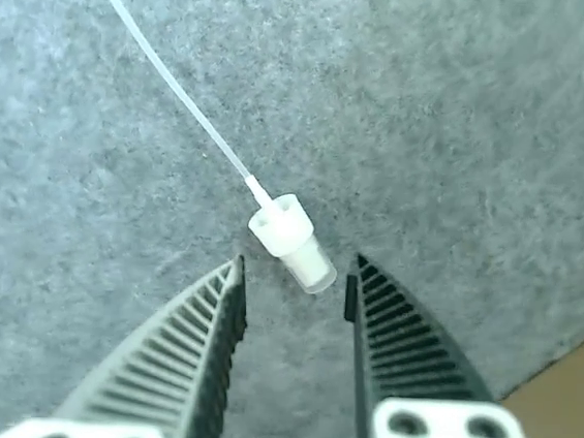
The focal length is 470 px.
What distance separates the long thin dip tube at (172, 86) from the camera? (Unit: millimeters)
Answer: 184
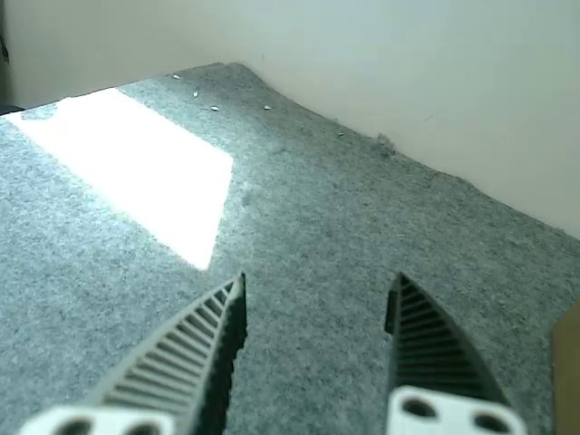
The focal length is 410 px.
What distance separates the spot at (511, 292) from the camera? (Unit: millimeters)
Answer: 321
